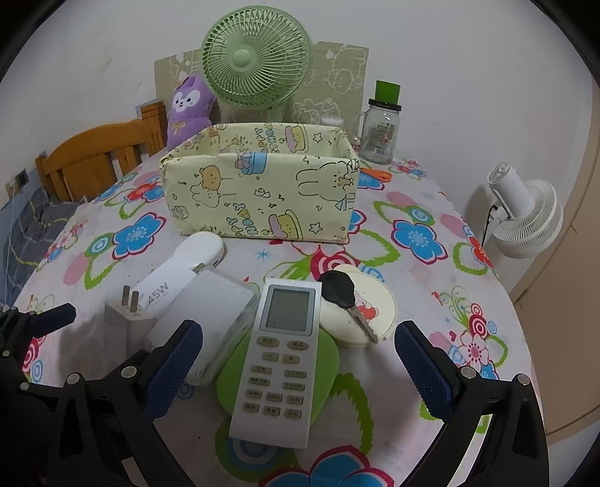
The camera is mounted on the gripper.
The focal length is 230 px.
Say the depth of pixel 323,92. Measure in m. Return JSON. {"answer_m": 0.478}
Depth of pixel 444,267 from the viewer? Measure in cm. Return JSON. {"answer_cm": 23.3}
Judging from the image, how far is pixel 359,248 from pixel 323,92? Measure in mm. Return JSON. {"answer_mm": 470}
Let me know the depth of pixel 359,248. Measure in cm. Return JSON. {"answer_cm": 24.8}
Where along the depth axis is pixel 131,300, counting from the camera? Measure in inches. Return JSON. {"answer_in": 5.7}
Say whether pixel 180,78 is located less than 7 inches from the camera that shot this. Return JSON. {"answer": false}
